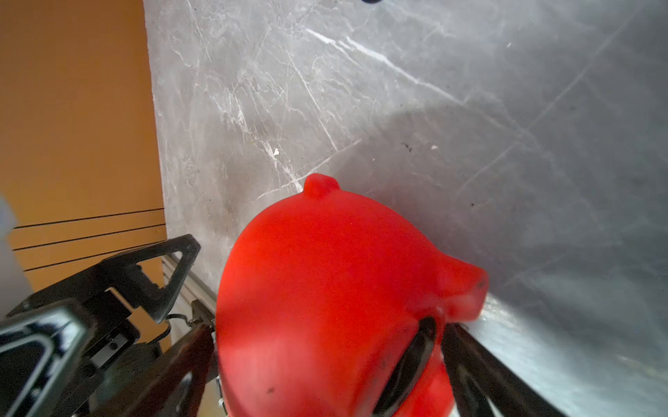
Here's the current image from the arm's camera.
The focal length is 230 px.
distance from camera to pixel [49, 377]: 9.3 cm
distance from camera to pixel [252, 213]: 25.3 cm
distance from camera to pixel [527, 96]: 9.6 cm
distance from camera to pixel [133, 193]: 49.5 cm
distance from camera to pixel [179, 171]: 39.8 cm
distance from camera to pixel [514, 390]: 6.2 cm
